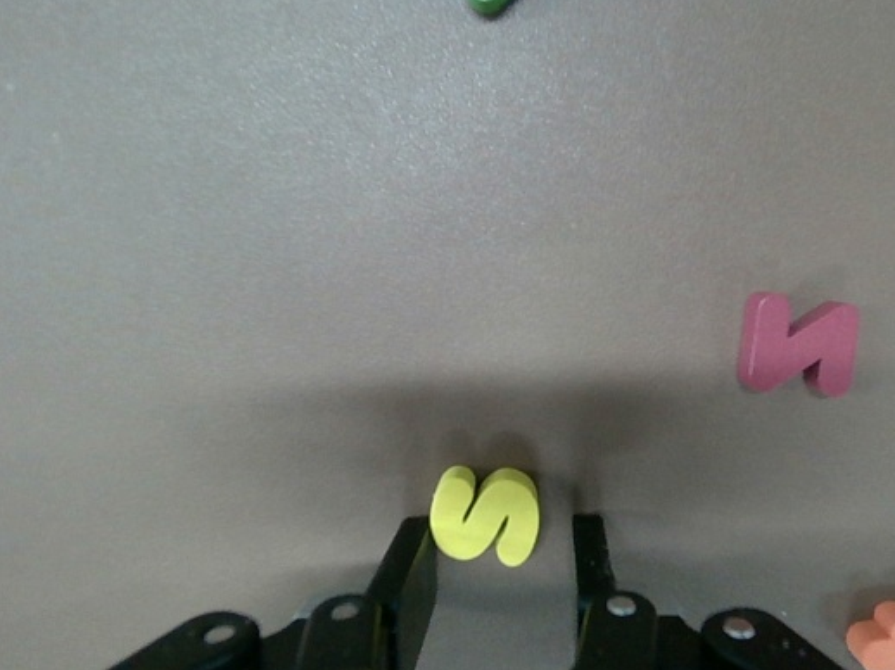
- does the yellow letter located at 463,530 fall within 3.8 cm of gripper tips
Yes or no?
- Yes.
